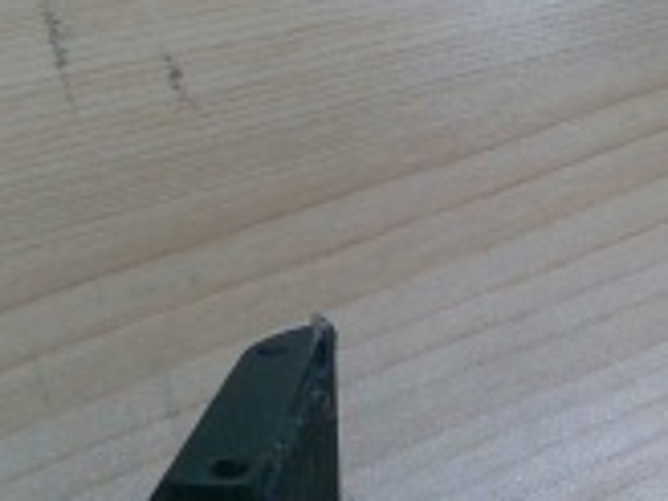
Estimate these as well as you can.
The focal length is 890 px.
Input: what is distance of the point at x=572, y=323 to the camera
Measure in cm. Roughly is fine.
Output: 16 centimetres.
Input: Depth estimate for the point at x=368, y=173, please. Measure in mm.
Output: 180 millimetres.
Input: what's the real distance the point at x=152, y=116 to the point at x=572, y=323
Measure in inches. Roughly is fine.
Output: 4 inches.
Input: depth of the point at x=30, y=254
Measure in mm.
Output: 169 millimetres.
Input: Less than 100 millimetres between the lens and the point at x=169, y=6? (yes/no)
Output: No.
